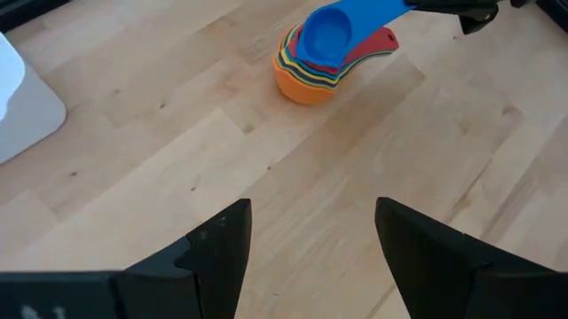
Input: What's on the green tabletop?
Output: The tabletop isn't green but light wood, and it has a stack of colorful scoops or cups on it.
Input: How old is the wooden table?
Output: The photo can't show how old the table is.
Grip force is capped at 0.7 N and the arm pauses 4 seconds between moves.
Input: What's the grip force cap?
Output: The grip force is capped at 0.7 N.
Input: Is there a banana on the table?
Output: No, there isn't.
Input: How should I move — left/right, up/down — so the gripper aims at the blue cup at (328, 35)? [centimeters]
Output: right by 3.0 / up by 7.6
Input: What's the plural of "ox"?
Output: Oxen.
